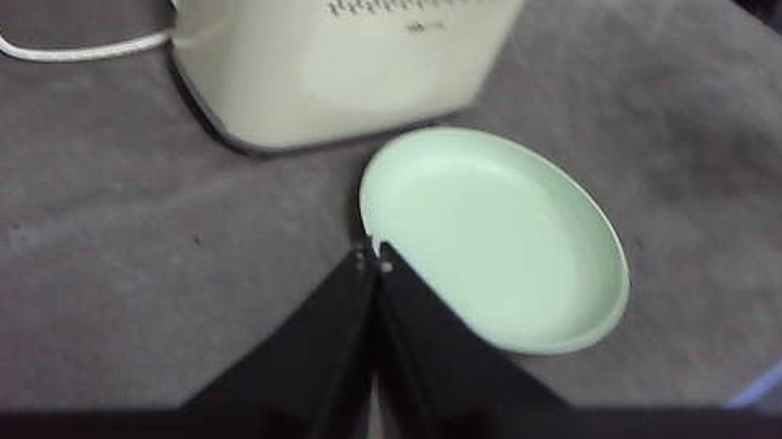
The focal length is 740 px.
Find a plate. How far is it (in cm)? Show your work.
Pixel: (492, 240)
Edges: (378, 154), (619, 322)
Span in pixels = sqrt((619 - 378)^2 + (322 - 154)^2) = 294 px
Real span ≈ 20.3 cm
Distance = focal length * real span / span in pixels = 740 * 20.3 / 294 = 51.1 cm
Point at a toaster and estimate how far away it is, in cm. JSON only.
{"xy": [353, 12], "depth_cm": 46.5}
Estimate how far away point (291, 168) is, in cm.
54.5
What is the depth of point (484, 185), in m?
0.58
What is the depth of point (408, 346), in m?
0.09
